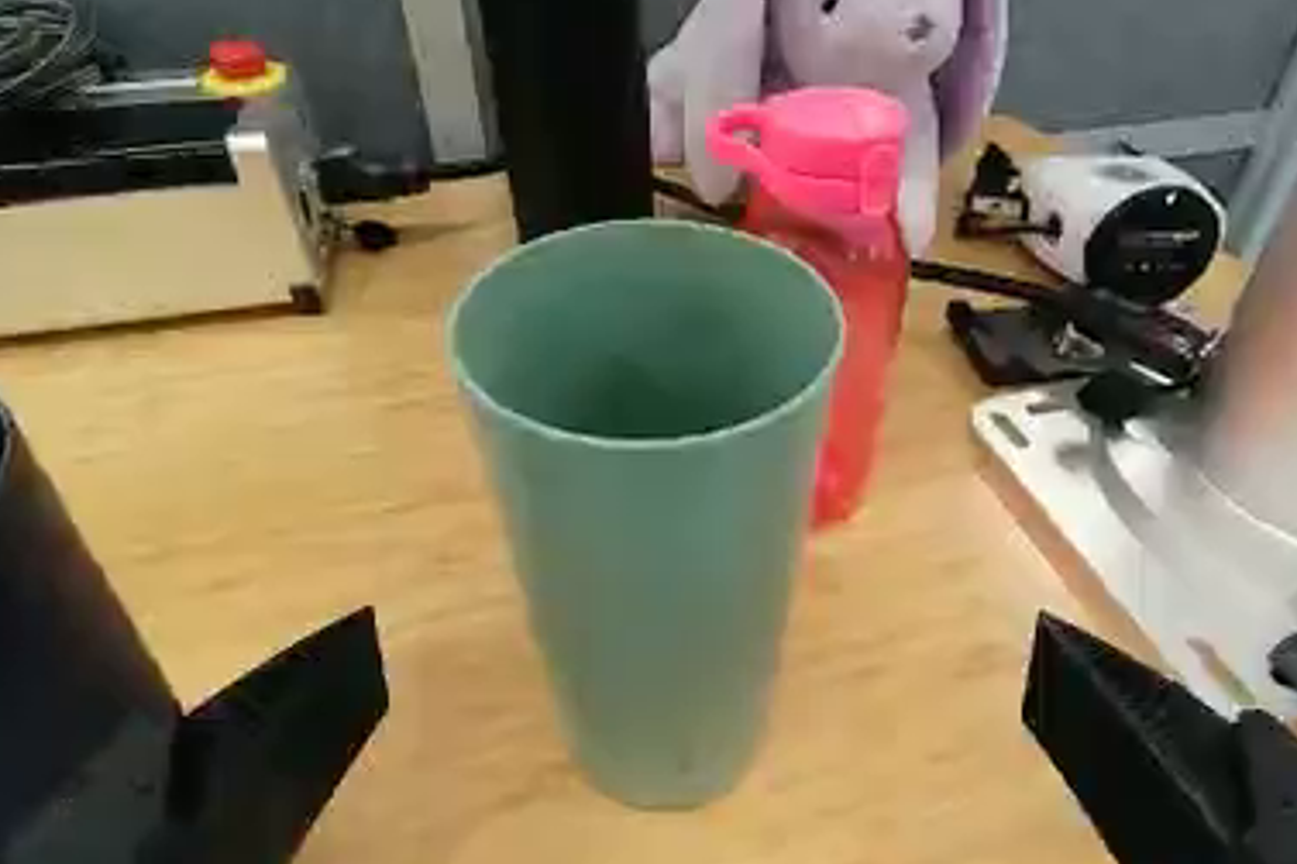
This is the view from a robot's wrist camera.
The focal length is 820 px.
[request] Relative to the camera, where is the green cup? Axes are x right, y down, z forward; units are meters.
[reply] [-0.010, 0.015, 0.164]
